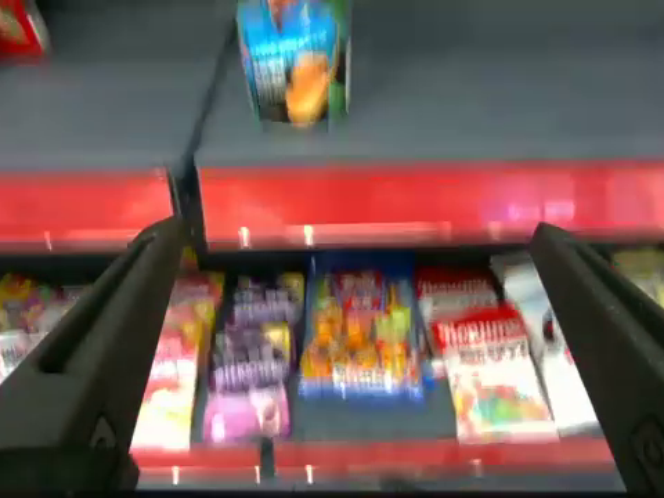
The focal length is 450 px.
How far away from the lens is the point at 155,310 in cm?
10.6

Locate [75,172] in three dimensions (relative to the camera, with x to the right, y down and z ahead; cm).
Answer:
(-14.5, -4.3, 25.3)

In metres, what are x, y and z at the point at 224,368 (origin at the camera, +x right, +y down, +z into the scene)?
(-0.142, 0.158, 0.589)

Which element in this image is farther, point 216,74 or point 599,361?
point 216,74

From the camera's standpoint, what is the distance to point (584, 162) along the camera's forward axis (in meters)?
0.251

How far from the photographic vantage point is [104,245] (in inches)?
10.60

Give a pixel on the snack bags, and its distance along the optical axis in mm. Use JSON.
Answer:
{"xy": [339, 347], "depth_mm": 592}

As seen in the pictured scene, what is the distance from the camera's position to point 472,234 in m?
0.266

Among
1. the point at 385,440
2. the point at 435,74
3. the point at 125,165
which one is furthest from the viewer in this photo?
the point at 385,440

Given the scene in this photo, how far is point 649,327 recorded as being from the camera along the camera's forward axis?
9.0 centimetres

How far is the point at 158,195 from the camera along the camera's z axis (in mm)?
256

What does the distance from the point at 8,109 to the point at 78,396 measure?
0.319 metres

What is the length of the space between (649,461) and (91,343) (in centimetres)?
10.5

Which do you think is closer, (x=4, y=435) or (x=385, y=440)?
(x=4, y=435)

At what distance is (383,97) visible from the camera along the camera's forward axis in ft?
1.000

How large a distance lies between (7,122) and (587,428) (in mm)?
665

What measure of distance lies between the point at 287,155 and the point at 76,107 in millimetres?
163

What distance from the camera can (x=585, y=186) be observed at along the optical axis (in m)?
0.254
